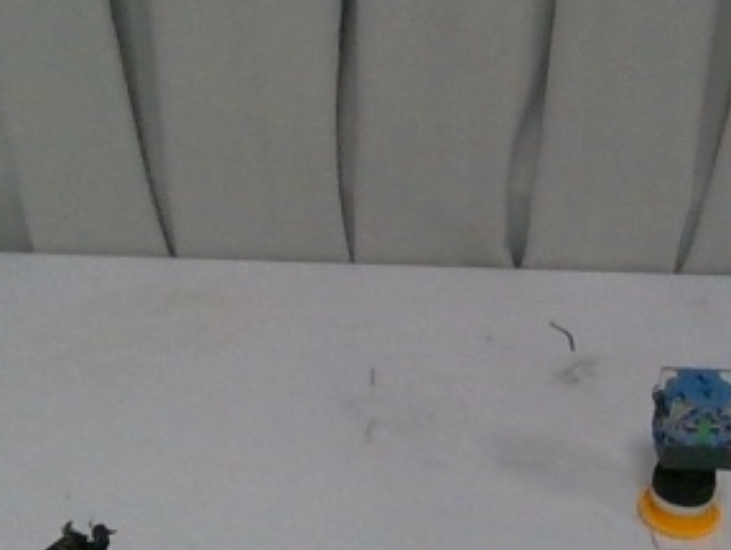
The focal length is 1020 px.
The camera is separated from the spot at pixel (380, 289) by 0.680 m.
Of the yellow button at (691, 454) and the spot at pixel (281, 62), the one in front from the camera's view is the yellow button at (691, 454).
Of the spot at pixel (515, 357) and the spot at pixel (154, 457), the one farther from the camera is the spot at pixel (515, 357).
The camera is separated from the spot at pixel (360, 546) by 0.464 m.
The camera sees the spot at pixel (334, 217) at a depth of 0.684 m.
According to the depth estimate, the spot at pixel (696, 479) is 0.458 m from the camera.
